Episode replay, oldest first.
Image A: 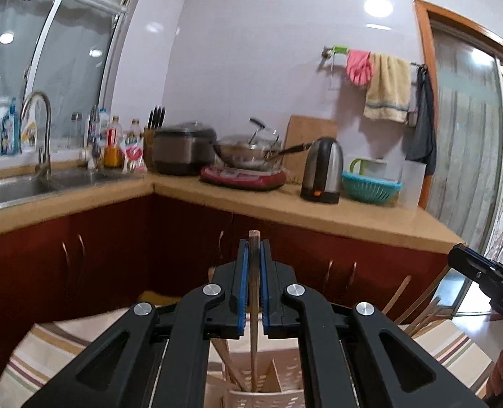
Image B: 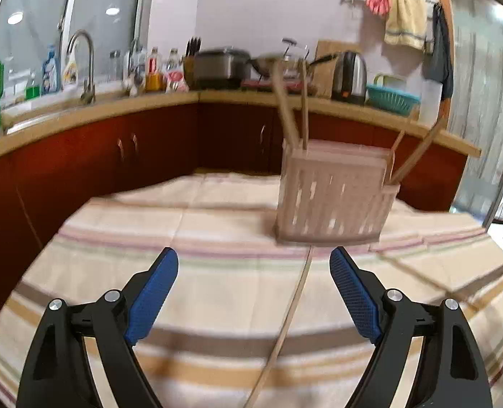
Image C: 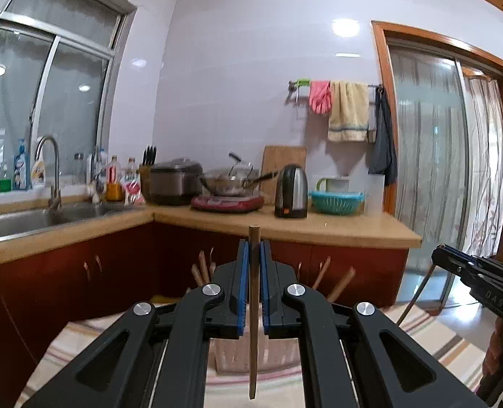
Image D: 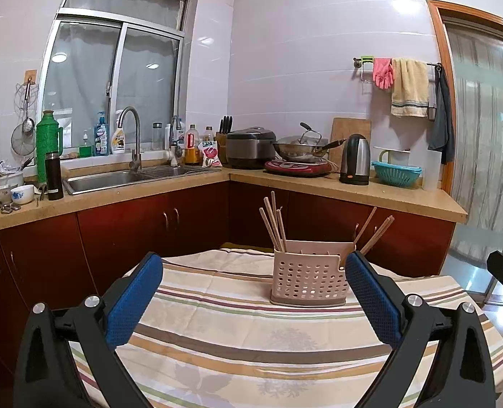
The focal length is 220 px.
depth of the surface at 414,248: 67.7cm
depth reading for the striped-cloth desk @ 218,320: 42.5cm
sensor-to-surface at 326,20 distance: 110.7cm
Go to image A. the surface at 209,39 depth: 117.8cm
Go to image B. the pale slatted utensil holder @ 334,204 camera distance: 28.6cm
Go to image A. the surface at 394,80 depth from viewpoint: 77.3cm
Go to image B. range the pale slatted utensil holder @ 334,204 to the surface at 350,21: 122.7cm
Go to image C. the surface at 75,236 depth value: 56.7cm
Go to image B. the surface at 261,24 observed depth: 106.5cm
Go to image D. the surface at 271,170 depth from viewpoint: 114.2cm
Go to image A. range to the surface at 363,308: 6.4cm
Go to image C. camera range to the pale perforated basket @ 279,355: 34.7cm
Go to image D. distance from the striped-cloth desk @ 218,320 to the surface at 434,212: 77.0cm
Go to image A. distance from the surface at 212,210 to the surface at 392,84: 98.4cm
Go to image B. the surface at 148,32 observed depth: 97.3cm
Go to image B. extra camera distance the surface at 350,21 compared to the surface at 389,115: 25.6cm
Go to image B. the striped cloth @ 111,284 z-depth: 23.5cm
